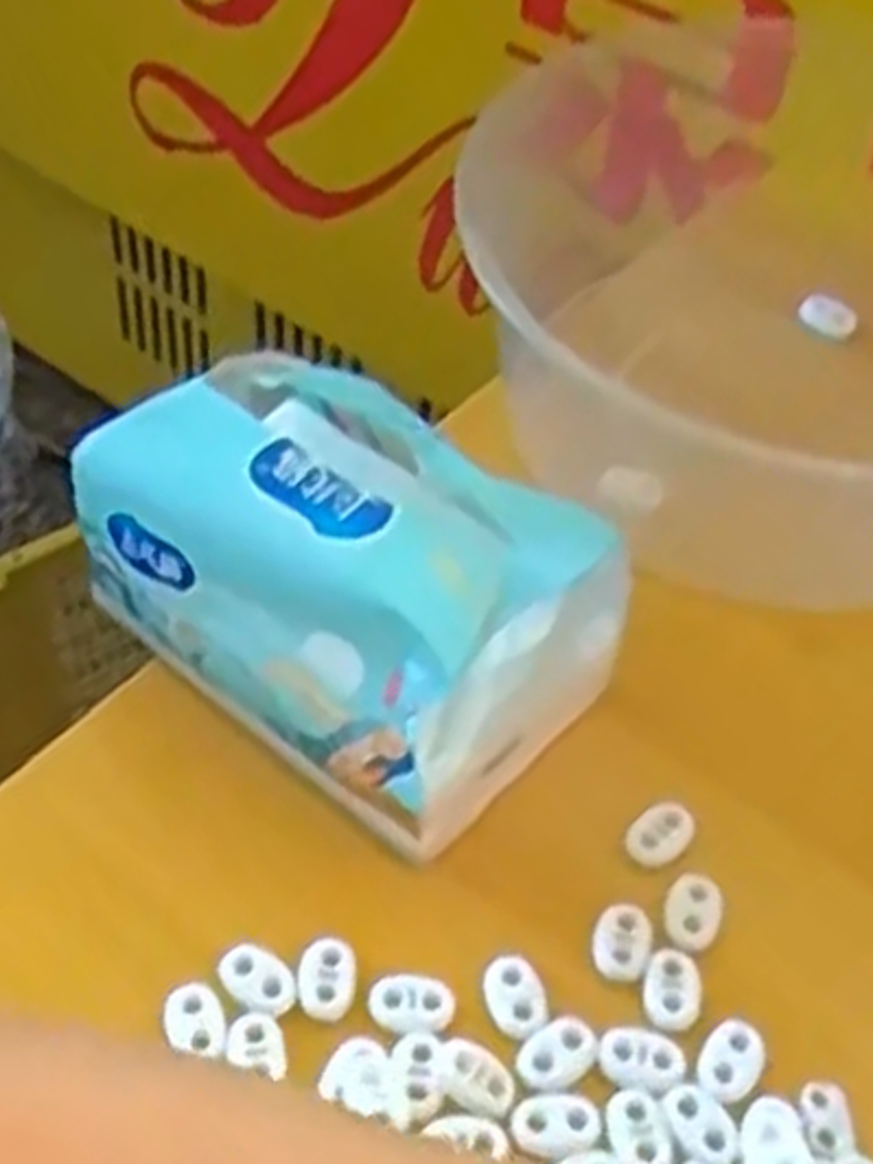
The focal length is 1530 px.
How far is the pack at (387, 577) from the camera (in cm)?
45.5
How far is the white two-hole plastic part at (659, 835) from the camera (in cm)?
44.4
